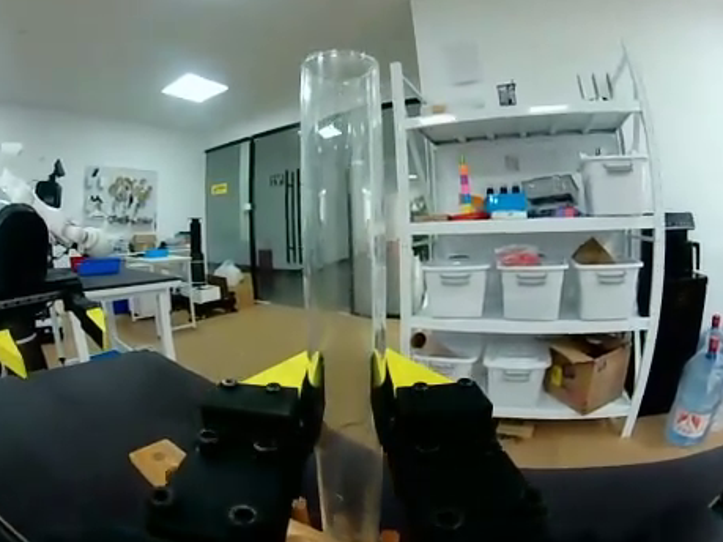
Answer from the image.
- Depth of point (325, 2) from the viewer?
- 1.92 metres
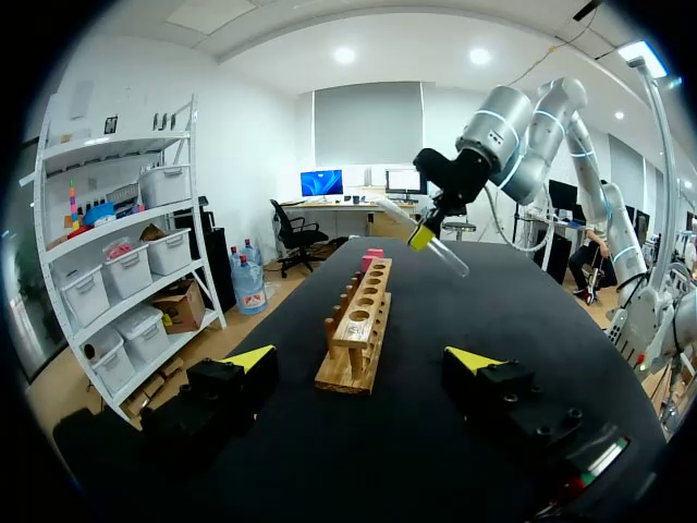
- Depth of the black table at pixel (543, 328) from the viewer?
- 0.31 metres
